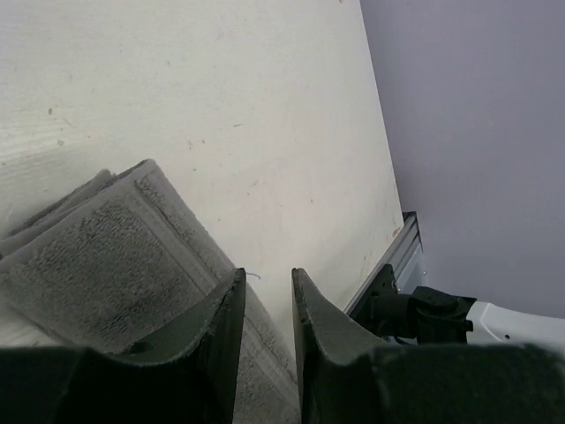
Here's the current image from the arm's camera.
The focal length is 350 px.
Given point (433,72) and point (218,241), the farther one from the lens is point (433,72).
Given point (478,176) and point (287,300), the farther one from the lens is point (478,176).
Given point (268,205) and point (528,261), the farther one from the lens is point (528,261).
